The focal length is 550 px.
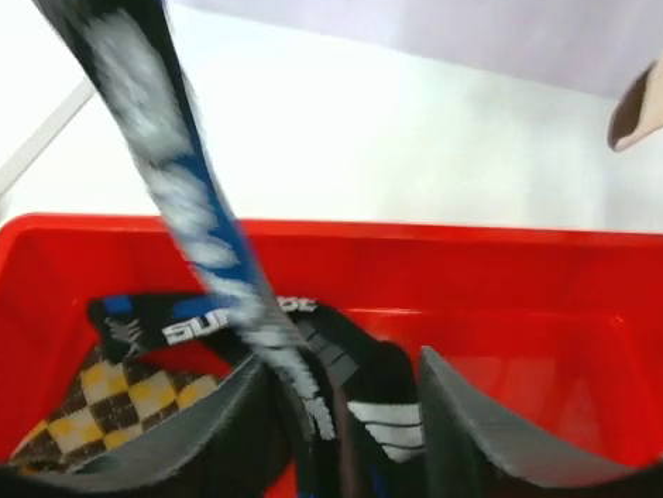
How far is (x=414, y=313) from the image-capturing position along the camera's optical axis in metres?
0.391

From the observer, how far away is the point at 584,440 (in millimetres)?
338

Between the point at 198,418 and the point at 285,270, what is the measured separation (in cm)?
26.9

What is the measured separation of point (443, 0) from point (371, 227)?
1.004 ft

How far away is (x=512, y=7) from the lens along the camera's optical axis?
52.0cm

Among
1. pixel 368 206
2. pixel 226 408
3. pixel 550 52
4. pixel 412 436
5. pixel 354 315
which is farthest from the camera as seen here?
pixel 550 52

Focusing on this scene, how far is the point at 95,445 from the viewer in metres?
0.314

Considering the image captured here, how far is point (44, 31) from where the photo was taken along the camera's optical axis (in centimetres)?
59.8

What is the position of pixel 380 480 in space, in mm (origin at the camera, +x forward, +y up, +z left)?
(302, -131, -27)

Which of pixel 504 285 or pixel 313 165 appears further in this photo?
pixel 313 165

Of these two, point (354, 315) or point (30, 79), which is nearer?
point (354, 315)

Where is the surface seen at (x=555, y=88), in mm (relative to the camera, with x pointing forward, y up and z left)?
(560, 163, -227)

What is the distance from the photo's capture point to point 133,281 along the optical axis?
1.234 ft

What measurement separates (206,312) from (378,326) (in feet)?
0.395

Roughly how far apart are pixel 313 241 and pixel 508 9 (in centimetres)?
33.3

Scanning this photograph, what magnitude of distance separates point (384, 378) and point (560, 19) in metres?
0.385

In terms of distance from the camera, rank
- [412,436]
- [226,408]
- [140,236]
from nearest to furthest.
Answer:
[226,408]
[412,436]
[140,236]

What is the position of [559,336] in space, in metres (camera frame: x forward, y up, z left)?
(0.383, -0.062, -0.163)

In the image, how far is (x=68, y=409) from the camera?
1.079 ft

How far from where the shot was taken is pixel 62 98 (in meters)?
0.505

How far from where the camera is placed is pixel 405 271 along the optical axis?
0.362m

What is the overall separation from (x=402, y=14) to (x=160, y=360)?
0.408m

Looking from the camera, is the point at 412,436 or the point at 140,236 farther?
the point at 140,236
